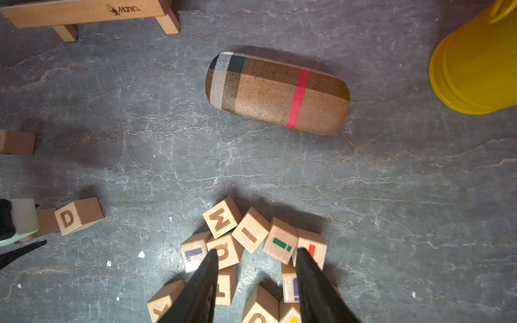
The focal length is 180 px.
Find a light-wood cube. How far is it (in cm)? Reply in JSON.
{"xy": [79, 214], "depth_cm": 22.2}
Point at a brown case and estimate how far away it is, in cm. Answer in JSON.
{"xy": [284, 94], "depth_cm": 19.0}
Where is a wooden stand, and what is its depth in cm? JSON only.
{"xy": [60, 14], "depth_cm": 20.6}
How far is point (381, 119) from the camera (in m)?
0.21
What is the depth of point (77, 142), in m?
0.26
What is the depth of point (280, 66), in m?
0.19
